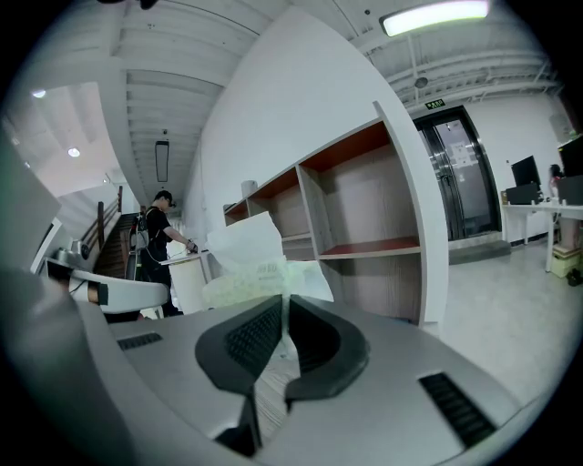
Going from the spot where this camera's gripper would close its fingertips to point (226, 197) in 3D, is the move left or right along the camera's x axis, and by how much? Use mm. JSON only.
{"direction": "left", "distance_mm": 529}

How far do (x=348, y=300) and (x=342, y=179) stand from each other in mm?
426

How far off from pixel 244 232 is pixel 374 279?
432mm

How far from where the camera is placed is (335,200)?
0.448 m

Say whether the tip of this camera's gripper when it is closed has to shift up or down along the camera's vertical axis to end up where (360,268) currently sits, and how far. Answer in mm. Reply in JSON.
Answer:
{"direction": "down", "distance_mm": 70}

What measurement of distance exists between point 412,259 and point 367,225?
0.536 feet

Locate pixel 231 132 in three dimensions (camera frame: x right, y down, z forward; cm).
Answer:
(-47.4, -79.3, 92.7)

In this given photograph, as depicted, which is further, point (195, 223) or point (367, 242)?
point (195, 223)

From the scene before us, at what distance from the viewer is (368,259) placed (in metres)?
0.393

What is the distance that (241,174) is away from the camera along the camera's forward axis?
33.64 inches

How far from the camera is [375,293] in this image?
1.260 ft

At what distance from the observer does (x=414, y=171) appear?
10.91 inches

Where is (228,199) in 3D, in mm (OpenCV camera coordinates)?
(-507, -248, 1050)

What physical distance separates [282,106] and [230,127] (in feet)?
2.231

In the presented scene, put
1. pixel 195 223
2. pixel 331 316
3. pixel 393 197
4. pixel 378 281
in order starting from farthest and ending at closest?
1. pixel 195 223
2. pixel 378 281
3. pixel 393 197
4. pixel 331 316

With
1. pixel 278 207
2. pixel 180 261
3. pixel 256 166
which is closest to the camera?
pixel 278 207

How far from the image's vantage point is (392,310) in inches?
13.73

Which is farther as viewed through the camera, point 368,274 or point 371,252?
point 368,274

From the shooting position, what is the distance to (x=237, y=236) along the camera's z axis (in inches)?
5.18

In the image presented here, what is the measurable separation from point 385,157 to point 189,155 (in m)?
3.215

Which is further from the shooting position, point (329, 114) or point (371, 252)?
point (329, 114)

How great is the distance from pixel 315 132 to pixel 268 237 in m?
0.511

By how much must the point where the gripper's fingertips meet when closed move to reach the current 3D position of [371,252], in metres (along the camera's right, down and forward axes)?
(0.181, -0.005, 0.165)

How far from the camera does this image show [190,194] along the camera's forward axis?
244.3 centimetres

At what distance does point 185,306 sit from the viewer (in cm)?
96.8

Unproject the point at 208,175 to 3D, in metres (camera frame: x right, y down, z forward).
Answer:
(-0.975, -0.654, 1.428)

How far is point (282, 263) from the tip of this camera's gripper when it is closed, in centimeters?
2.6
